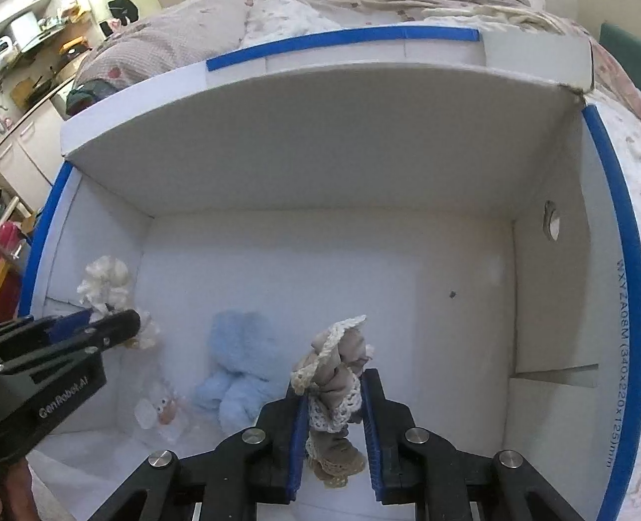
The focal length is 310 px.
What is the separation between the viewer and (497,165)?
5.60 inches

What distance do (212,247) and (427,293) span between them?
0.560 ft

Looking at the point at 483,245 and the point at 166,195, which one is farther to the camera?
the point at 166,195

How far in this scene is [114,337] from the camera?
15.0cm

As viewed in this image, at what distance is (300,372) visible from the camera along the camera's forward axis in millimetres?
101

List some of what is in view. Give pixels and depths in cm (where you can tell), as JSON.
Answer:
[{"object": "cream scrunchie", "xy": [103, 280], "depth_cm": 16.8}, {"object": "beige lace-trimmed scrunchie", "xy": [334, 354]}]

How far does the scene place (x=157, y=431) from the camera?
0.637 ft

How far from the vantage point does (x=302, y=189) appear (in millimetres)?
207

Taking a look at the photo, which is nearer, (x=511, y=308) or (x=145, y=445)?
(x=511, y=308)

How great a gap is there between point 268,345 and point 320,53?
319mm

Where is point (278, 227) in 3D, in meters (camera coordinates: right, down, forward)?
(-0.032, -0.026, 0.232)

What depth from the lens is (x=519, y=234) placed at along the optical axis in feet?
0.570

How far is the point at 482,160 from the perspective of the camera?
14.2cm

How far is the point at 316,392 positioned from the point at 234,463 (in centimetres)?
4.8

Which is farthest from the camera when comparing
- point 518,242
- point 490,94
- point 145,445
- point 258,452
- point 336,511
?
point 145,445

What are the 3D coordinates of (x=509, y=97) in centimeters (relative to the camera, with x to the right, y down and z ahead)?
(7.8, -7.4, 10.0)

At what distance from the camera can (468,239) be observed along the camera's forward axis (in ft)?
0.626
